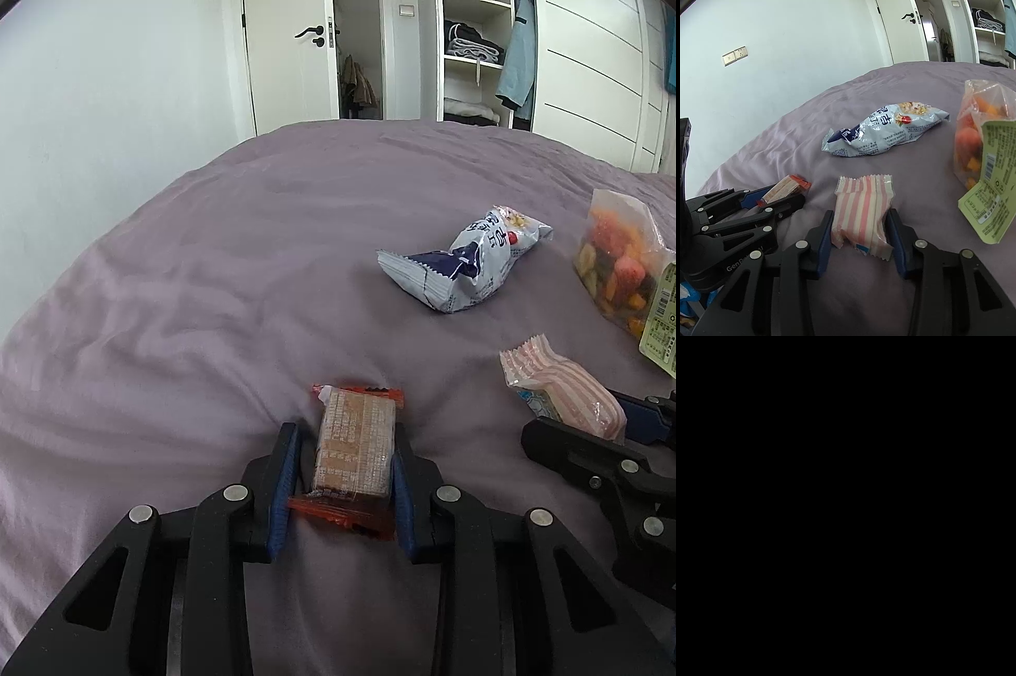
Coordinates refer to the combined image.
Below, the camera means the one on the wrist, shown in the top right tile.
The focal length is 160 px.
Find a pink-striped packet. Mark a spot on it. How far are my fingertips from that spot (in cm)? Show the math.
Where the fingertips would meet: pixel (861, 217), depth ≈ 12.9 cm
Pink-striped packet: pixel (861, 214), depth ≈ 9.7 cm
Ahead = object depth − fingertip depth = 9.7 − 12.9 = -3.2 cm
Right of the fingertips ≈ 0.0 cm
Down from the fingertips ≈ -1.1 cm
Total distance = √(ahead² + right² + down²) = √((-3.2)² + 0.0² + (-1.1)²) = 3.4 cm
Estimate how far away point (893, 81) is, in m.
0.371
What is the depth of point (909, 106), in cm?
16.3
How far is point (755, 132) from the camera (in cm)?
85.2
